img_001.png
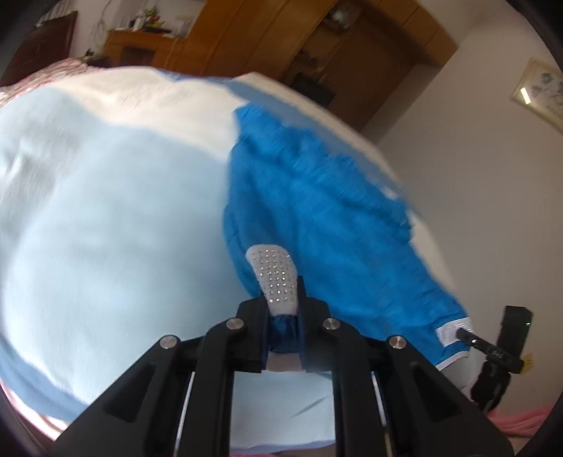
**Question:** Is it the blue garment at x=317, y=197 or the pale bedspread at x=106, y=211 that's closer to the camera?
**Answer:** pale bedspread

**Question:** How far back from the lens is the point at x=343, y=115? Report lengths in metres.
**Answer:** 2.635

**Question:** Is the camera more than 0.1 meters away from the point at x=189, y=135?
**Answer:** Yes

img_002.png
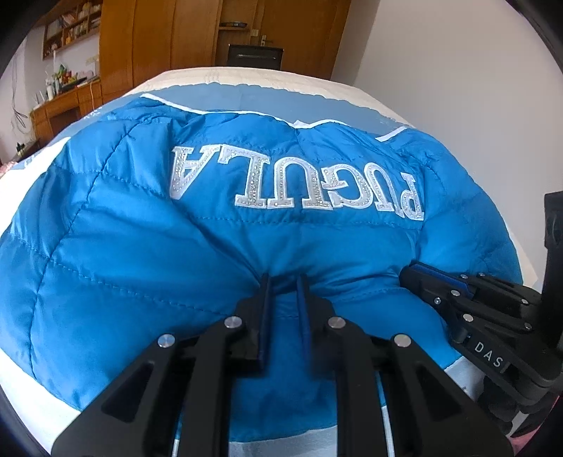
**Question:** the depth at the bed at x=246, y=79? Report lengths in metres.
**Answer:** 0.552

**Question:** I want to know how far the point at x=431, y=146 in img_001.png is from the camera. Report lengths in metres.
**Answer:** 1.512

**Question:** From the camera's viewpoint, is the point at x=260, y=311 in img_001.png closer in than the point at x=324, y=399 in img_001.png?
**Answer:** Yes

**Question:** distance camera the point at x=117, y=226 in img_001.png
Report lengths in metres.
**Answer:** 0.153

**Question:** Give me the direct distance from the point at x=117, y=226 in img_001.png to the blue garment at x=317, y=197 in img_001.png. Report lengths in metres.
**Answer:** 0.260

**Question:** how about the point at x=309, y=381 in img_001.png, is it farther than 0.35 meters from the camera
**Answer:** No

